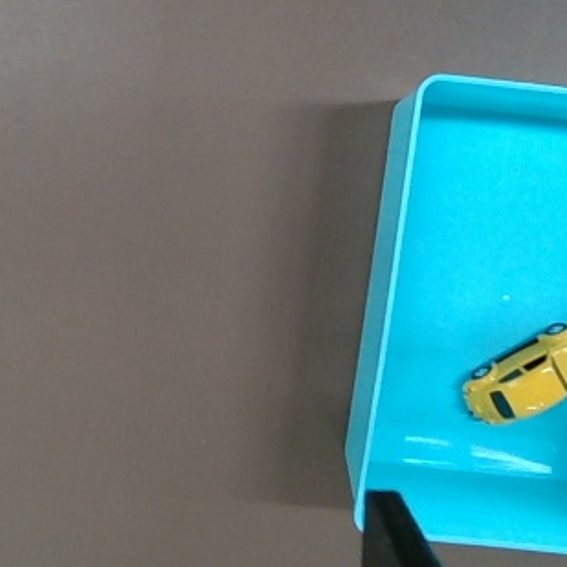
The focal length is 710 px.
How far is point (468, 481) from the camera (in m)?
0.579
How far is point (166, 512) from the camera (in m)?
0.604
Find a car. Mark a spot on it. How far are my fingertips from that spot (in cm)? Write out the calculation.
Where the fingertips would meet: at (161, 505), depth ~ 16.4 cm
Car: at (527, 380), depth ~ 54.5 cm
Ahead = object depth - fingertip depth = 54.5 - 16.4 = 38.1 cm
Right of the fingertips ~ 25.7 cm
Down from the fingertips ~ 4.3 cm
Straight-line distance = sqrt(ahead**2 + right**2 + down**2) = sqrt(38.1**2 + 25.7**2 + 4.3**2) = 46.2 cm
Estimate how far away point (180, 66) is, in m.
0.549
